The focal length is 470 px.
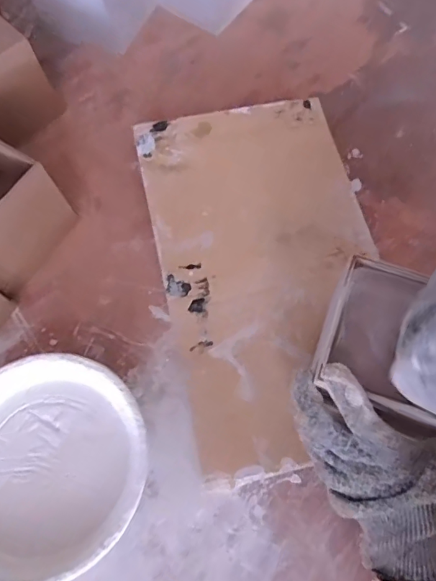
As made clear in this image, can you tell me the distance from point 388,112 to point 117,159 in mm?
344

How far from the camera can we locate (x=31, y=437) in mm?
418

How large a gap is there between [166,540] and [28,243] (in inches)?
11.92

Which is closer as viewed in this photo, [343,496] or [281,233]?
[343,496]

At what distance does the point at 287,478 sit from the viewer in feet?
1.395

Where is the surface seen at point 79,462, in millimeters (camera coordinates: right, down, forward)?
(-117, 146, 410)

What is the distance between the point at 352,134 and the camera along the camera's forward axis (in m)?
0.559

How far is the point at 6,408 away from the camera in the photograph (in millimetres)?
423

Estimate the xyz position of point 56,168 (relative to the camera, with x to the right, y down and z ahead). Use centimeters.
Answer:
(-19.0, -14.5, 56.0)

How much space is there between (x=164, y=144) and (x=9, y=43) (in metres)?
0.186

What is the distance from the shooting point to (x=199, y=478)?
0.426 meters

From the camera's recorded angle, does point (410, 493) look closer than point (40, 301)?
Yes

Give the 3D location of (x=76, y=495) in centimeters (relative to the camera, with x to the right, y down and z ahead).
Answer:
(-11.6, 16.9, 39.9)

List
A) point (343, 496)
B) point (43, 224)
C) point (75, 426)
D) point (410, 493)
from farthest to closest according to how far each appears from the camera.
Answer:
point (43, 224) → point (75, 426) → point (343, 496) → point (410, 493)

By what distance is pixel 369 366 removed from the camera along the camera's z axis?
352 mm

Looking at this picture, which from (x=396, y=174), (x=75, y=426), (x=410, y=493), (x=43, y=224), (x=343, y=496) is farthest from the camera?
(x=396, y=174)

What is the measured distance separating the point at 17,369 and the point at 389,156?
0.466 m

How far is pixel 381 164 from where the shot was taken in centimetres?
54.7

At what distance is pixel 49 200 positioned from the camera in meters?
0.461

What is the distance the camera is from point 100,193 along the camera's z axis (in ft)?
1.786

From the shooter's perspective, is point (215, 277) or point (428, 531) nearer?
point (428, 531)

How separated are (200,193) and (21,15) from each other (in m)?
0.406

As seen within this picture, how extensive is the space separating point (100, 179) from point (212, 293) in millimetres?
198
